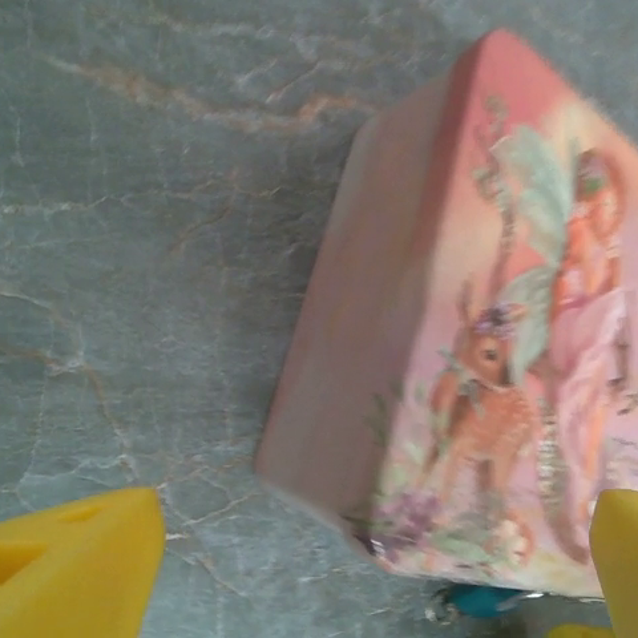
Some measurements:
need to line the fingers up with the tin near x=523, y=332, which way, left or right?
Right
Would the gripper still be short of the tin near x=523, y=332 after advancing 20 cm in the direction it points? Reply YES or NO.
NO
